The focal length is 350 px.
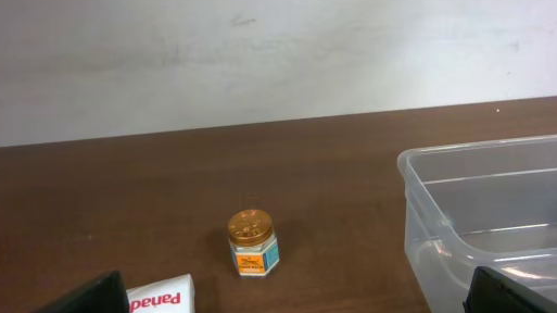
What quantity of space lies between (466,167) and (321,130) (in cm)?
30.2

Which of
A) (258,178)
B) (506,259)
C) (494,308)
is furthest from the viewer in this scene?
(258,178)

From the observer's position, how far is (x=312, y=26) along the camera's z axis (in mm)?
557

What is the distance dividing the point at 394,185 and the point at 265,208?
158 mm

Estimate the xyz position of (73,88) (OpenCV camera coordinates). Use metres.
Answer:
(-0.336, -0.111, 0.599)

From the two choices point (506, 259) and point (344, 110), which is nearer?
point (506, 259)

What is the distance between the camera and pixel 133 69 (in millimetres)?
586

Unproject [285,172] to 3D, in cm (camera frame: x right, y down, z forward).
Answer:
(0.9, 2.1, 47.1)

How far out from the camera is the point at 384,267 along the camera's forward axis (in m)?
0.309

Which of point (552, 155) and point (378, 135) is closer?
point (552, 155)

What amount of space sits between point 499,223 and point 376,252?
12.2cm

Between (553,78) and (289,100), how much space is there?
0.473 metres

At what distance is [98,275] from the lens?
34.2cm

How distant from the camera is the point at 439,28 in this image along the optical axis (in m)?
0.558

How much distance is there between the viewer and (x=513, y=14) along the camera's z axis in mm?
549

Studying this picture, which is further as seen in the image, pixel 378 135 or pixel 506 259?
pixel 378 135

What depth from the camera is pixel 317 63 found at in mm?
583

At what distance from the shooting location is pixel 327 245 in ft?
1.123

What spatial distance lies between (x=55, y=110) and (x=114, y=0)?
215 millimetres

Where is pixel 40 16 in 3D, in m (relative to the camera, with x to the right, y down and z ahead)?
(-0.355, -0.209, 0.551)

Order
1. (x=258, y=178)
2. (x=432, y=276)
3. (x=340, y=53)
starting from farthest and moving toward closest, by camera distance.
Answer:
(x=340, y=53), (x=258, y=178), (x=432, y=276)

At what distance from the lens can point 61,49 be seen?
0.571 m

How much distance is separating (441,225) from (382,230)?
5.70 inches
